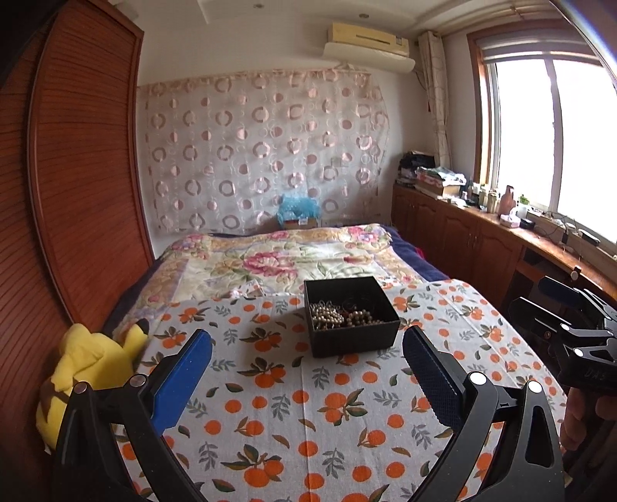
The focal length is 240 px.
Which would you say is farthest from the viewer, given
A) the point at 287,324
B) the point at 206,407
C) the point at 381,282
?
the point at 381,282

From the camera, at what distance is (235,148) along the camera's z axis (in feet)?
5.996

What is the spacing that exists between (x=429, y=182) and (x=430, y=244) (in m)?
0.513

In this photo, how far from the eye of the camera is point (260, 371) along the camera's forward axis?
0.999 ft

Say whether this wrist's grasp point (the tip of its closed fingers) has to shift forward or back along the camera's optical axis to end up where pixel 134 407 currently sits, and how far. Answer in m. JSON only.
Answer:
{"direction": "back", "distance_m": 0.082}

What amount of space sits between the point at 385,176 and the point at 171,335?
7.581 feet

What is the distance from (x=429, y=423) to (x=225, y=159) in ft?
7.079

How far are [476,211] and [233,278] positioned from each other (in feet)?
5.307

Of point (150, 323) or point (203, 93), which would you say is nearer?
point (150, 323)

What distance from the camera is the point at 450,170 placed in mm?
1681

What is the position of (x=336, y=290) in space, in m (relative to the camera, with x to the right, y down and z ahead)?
(0.051, 0.050, 0.424)

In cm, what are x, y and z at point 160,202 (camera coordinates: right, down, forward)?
(-138.1, -57.0, 186.9)

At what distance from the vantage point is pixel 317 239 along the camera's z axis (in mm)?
1454

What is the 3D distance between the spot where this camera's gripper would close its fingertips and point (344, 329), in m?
0.189

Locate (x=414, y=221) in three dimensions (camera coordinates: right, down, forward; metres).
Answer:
(0.968, -0.374, 1.992)

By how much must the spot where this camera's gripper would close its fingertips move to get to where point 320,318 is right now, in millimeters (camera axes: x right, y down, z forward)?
(19, 53, 235)

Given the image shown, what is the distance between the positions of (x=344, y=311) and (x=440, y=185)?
1662 mm

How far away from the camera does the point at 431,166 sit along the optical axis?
1899 millimetres

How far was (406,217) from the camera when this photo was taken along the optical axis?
210.4cm

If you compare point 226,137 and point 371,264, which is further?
point 226,137

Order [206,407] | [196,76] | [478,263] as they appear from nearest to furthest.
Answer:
1. [206,407]
2. [478,263]
3. [196,76]

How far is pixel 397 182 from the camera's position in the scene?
7.255 feet

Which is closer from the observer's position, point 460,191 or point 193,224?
point 460,191

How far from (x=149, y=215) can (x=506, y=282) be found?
2900mm

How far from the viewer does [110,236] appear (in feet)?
2.536

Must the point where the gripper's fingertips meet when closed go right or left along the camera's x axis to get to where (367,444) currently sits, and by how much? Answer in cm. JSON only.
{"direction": "right", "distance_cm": 6.8}

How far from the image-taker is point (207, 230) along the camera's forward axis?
209.5 cm
